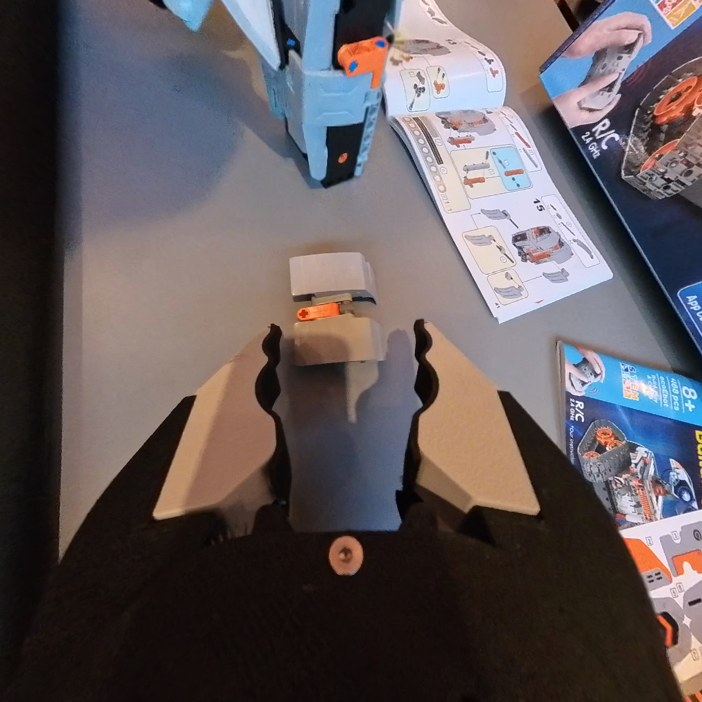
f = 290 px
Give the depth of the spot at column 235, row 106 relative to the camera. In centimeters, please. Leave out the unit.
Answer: 20.9
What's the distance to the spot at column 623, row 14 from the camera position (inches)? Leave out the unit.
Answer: 8.6
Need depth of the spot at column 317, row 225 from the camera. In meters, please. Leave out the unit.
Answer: 0.195
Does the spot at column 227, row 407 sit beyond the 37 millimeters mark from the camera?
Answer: yes
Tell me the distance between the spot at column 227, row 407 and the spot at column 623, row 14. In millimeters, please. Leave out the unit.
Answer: 379
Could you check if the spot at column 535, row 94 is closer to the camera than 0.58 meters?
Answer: yes
